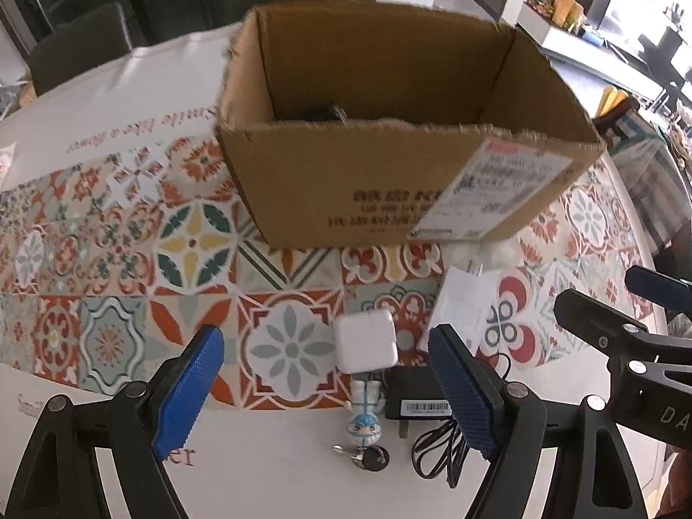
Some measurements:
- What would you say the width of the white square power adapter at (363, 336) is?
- 4.4 cm
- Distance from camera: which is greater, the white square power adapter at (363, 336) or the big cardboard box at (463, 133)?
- the white square power adapter
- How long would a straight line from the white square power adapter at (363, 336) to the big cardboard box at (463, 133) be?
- 14.9 cm
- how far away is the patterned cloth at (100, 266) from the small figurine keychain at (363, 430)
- 29.8 cm
